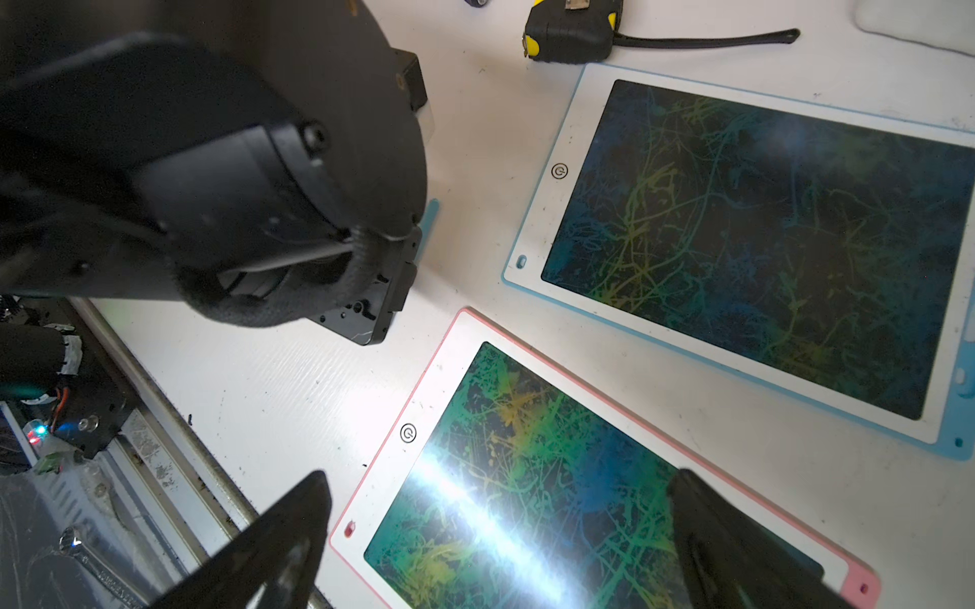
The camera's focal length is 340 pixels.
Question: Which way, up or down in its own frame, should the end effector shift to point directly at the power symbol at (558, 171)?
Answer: up

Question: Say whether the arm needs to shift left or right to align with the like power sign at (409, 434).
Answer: left

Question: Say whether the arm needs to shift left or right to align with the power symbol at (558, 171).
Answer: right

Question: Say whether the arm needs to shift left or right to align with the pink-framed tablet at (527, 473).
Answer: right

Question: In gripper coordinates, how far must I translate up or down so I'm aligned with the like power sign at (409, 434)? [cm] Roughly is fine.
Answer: 11 down

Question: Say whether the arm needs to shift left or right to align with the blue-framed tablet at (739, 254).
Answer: right

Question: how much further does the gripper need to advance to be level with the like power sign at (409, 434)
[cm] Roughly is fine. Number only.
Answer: 12

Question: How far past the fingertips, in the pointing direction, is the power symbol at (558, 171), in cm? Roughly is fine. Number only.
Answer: 22

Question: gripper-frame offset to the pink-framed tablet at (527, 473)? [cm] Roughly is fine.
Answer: 2 to the right, 11 down and 9 forward

